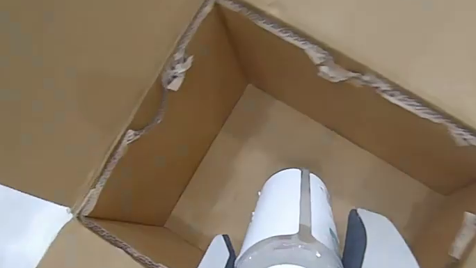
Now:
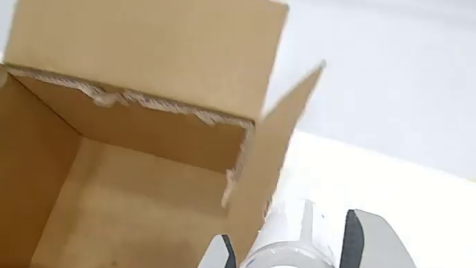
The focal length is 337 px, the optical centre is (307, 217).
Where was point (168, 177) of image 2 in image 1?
[336, 159]
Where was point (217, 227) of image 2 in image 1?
hidden
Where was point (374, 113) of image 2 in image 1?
out of view
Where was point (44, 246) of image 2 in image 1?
[189, 200]
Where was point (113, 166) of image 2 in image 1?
[276, 128]
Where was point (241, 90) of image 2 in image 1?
out of view
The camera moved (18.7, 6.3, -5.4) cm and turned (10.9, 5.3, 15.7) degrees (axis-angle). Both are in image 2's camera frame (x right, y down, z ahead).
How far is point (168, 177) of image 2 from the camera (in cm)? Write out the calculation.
In image 1: (336, 159)
Lens distortion: small
With the camera's turn undone = (336, 159) rotated by (-10.9, -5.3, -15.7) degrees = (297, 222)
Disparity in x = 297 - 168 = 129 px
Pixels from centre = 297 - 307 = -10 px
Depth = (focal length * move right - pixels from centre * move ahead) / disparity = (337 * 18.7 - (-10) * (-5.4)) / 129 = (6301.9 - 54) / 129 = 6247.9 / 129 = 48.4 cm
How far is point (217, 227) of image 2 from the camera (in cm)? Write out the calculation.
In image 1: hidden, so can't triangulate
Depth: about 46.3 cm
